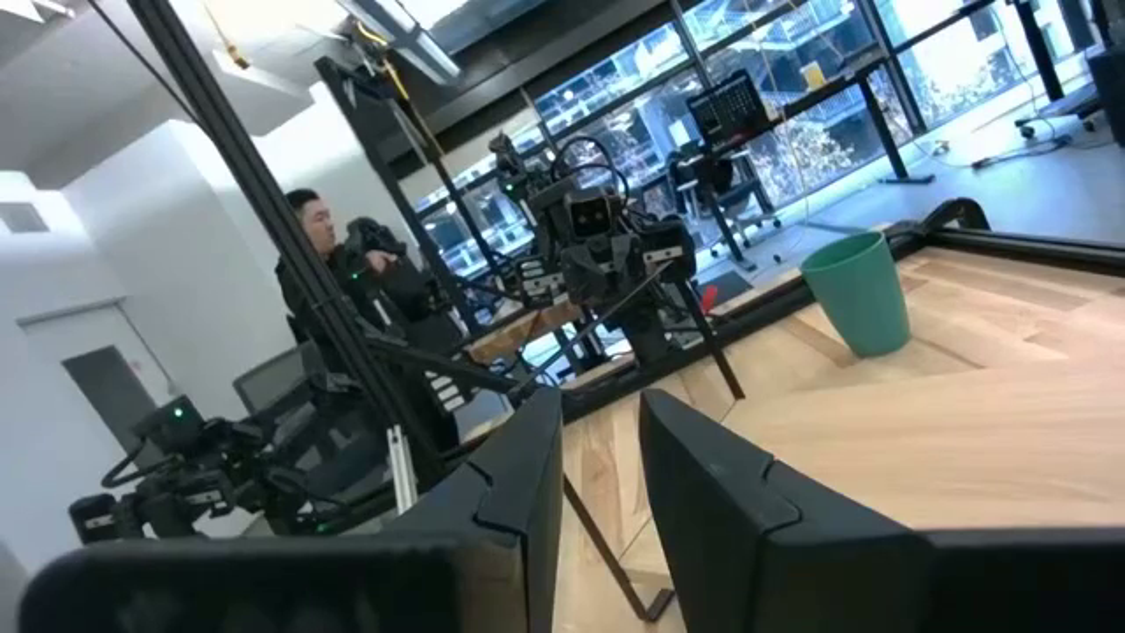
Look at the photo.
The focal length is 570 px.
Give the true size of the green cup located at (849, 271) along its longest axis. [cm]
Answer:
approx. 11.5 cm
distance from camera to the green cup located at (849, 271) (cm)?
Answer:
approx. 50.5 cm
